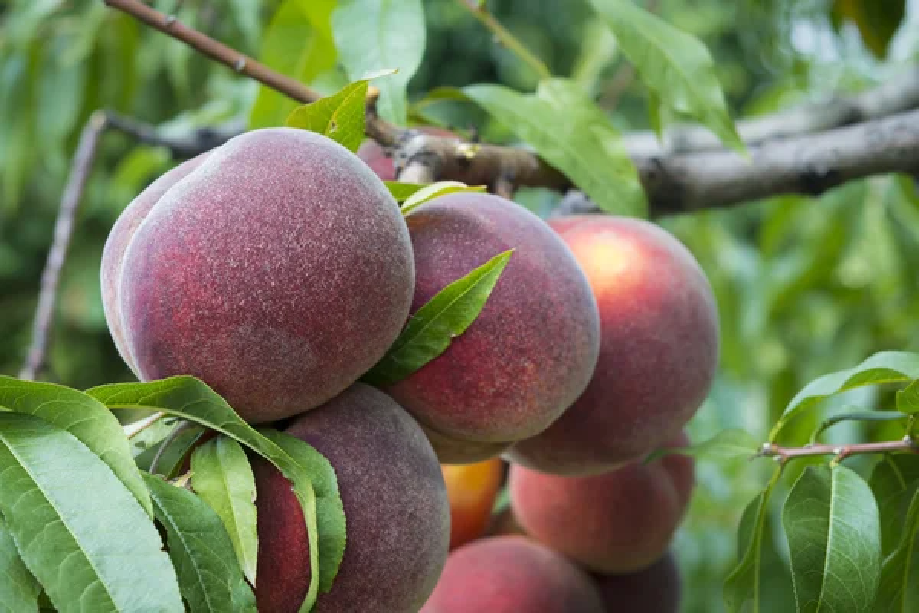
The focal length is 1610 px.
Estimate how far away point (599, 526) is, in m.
0.492
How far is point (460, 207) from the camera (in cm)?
40.7
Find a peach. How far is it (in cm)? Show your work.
Position in the image: (265, 273)
Edge pixels: (112, 325), (403, 227)
Apparent span = √((403 − 112)² + (325 − 227)²) = 307 px
True span ≈ 6.9 cm
Distance = focal length × true span / apparent span = 1610 × 6.9 / 307 = 36.2 cm
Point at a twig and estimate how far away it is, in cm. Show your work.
Position in the image: (60, 244)
Edge pixels: (29, 379), (97, 112)
Apparent span = √((97 − 29)² + (379 − 112)²) = 276 px
True span ≈ 9.6 cm
Distance = focal length × true span / apparent span = 1610 × 9.6 / 276 = 56.0 cm
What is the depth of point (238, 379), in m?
0.359
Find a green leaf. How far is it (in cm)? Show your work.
Position in the image: (570, 140)
Edge pixels: (480, 85), (647, 203)
Apparent span = √((647 − 480)² + (203 − 85)²) = 204 px
True span ≈ 6.0 cm
Distance = focal length × true span / apparent span = 1610 × 6.0 / 204 = 47.4 cm
